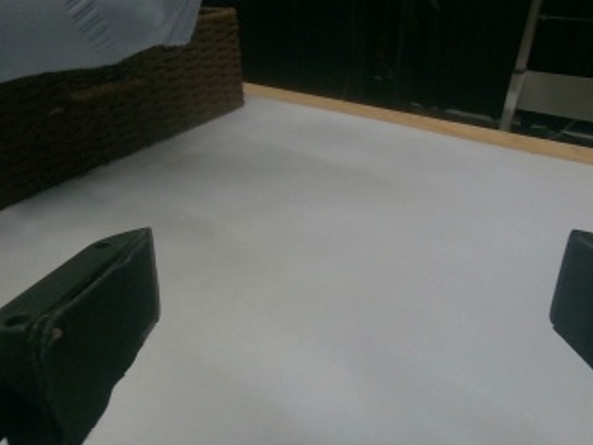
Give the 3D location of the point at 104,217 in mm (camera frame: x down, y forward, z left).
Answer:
(-4, 340, 159)

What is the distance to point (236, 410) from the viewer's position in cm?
19.4

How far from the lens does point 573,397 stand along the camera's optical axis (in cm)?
18.8

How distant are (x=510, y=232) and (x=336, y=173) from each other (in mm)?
162

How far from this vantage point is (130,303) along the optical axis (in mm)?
77

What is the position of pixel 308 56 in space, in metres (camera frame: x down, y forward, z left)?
(-0.791, 1.917, -0.060)

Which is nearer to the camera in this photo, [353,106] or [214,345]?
[214,345]

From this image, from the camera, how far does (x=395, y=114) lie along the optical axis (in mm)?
571

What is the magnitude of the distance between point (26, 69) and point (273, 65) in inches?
74.84

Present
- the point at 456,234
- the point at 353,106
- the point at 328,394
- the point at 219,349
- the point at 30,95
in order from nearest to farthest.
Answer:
the point at 328,394 → the point at 219,349 → the point at 456,234 → the point at 30,95 → the point at 353,106

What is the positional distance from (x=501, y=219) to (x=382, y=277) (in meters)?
0.120

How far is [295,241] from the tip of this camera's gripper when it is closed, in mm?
190

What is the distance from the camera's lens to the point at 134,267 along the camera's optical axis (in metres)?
0.078

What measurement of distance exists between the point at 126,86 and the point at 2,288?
0.744 ft

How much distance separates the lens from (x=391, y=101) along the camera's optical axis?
1949 mm

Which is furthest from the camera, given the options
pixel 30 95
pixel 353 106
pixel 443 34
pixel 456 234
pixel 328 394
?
pixel 443 34

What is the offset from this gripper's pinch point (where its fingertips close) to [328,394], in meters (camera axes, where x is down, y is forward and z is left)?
(0.078, 0.086, -0.003)

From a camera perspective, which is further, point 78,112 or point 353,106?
point 353,106

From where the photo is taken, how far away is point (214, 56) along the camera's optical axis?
1.594 feet

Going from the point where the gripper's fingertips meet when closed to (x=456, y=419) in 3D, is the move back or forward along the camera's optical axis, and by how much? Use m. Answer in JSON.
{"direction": "forward", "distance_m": 0.071}

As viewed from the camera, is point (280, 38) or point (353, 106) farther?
point (280, 38)

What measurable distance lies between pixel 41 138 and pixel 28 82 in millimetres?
47

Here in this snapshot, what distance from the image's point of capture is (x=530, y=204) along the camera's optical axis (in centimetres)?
32.6

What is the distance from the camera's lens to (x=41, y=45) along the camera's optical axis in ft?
0.813

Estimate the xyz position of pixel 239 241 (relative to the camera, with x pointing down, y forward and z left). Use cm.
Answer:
(1.5, 30.3, 4.2)

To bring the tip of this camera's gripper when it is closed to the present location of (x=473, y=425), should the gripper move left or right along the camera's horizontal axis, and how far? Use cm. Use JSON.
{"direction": "right", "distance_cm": 6.8}

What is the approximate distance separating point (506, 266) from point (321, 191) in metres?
0.162
